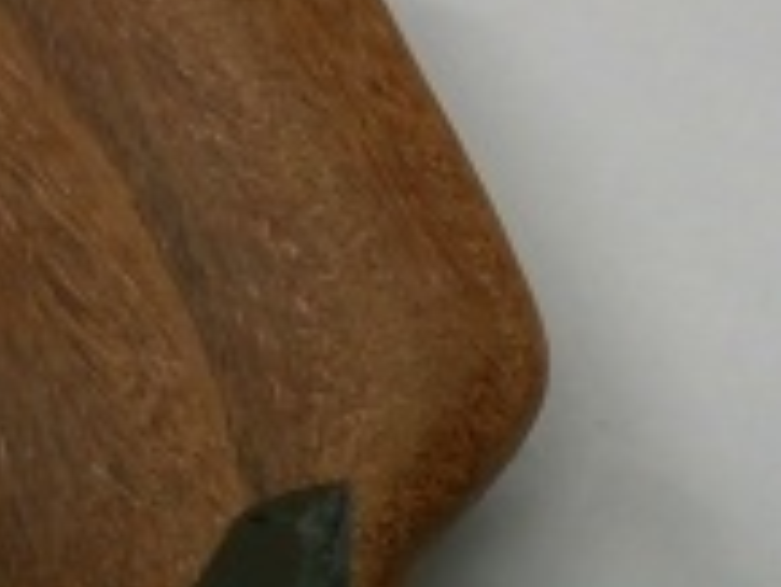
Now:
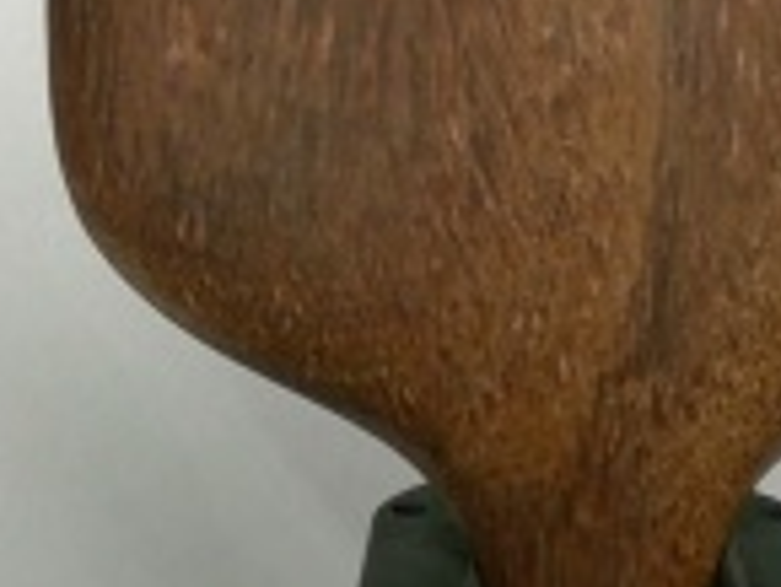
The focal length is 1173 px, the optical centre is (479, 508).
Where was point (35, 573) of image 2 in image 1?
out of view
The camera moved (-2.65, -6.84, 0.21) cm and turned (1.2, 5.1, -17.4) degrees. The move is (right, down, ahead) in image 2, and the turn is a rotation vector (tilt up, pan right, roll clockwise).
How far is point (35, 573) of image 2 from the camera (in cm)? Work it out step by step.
In image 1: out of view, so can't triangulate
Depth: about 17.7 cm
